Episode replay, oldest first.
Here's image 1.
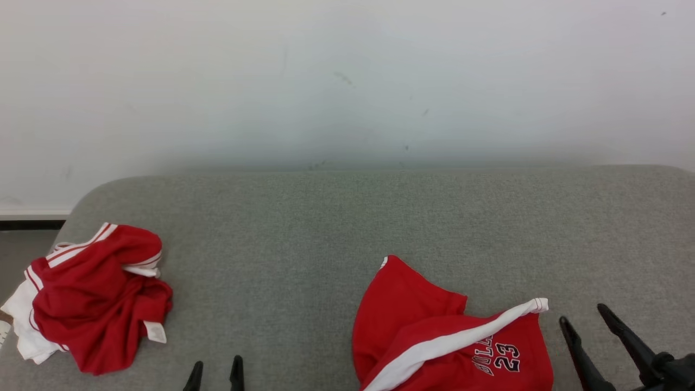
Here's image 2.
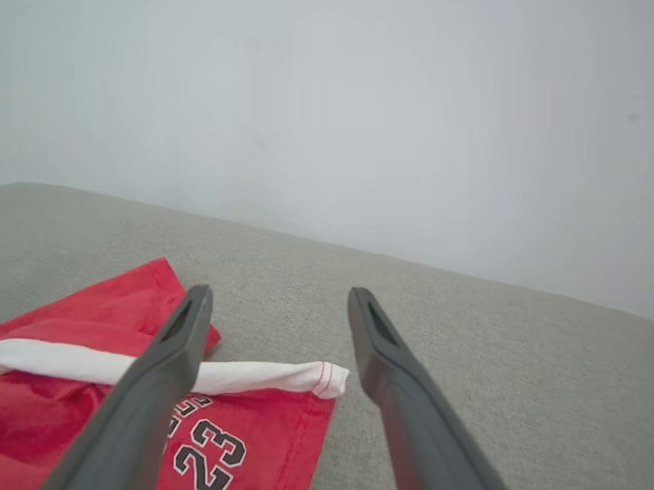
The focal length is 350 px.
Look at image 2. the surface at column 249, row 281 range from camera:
13.2 inches
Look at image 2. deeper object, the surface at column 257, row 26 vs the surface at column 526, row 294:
The surface at column 257, row 26
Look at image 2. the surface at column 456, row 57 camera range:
19.9 inches
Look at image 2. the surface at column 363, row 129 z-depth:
22.6 inches
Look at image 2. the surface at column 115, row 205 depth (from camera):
18.5 inches
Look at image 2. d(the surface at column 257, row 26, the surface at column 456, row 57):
12.0 inches
